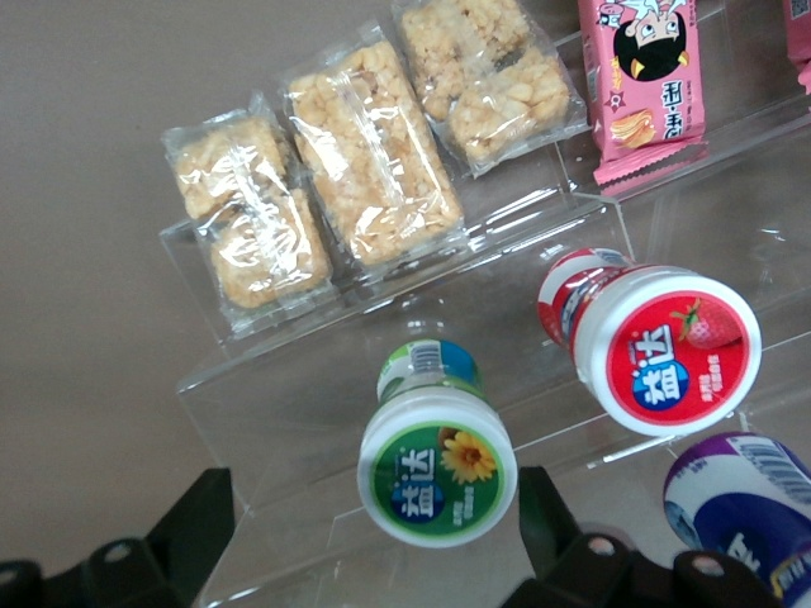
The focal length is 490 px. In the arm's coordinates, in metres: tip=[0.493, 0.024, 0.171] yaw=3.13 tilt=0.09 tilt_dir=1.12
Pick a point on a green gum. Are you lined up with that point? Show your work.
Green gum: at (437, 462)
Going straight down, the gripper lands at: (383, 455)
Gap right in the picture ≈ 0.019 m
Gap up in the picture ≈ -0.003 m
Picture right, in the arm's axes = (cos(yaw), sin(yaw)) = (cos(3.13), sin(3.13)) = (-1.000, 0.012)
Picture up, in the arm's axes = (-sin(yaw), cos(yaw)) = (-0.012, -1.000)
Move = gap right × picture right + gap up × picture up = 0.019 × (-1.000, 0.012) + (-0.003) × (-0.012, -1.000) = (-0.019, 0.003) m
Goal = tip + move = (0.493, 0.024) + (-0.019, 0.003) = (0.474, 0.027) m
Distance to move = √((-0.019)² + 0.003²) = 0.019 m
Lined up (within 0.02 m)? 0.019 < 0.02, so yes
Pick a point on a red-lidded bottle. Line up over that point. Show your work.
Red-lidded bottle: at (665, 348)
Going straight down, the gripper lands at: (383, 455)
Gap right in the picture ≈ 0.092 m
Gap up in the picture ≈ 0.037 m
Picture right, in the arm's axes = (cos(yaw), sin(yaw)) = (cos(3.13), sin(3.13)) = (-1.000, 0.012)
Picture up, in the arm's axes = (-sin(yaw), cos(yaw)) = (-0.012, -1.000)
Move = gap right × picture right + gap up × picture up = 0.092 × (-1.000, 0.012) + 0.037 × (-0.012, -1.000) = (-0.092, -0.036) m
Goal = tip + move = (0.493, 0.024) + (-0.092, -0.036) = (0.401, -0.012) m
Distance to move = √((-0.092)² + (-0.036)²) = 0.099 m
Lined up before the move (within 0.02 m)? 0.099 ≥ 0.02, so no
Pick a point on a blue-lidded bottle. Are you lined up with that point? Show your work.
Blue-lidded bottle: at (741, 500)
Going straight down, the gripper lands at: (383, 455)
Gap right in the picture ≈ 0.114 m
Gap up in the picture ≈ -0.011 m
Picture right, in the arm's axes = (cos(yaw), sin(yaw)) = (cos(3.13), sin(3.13)) = (-1.000, 0.012)
Picture up, in the arm's axes = (-sin(yaw), cos(yaw)) = (-0.012, -1.000)
Move = gap right × picture right + gap up × picture up = 0.114 × (-1.000, 0.012) + (-0.011) × (-0.012, -1.000) = (-0.114, 0.012) m
Goal = tip + move = (0.493, 0.024) + (-0.114, 0.012) = (0.379, 0.036) m
Distance to move = √((-0.114)² + 0.012²) = 0.115 m
Lined up (within 0.02 m)? 0.115 ≥ 0.02, so no
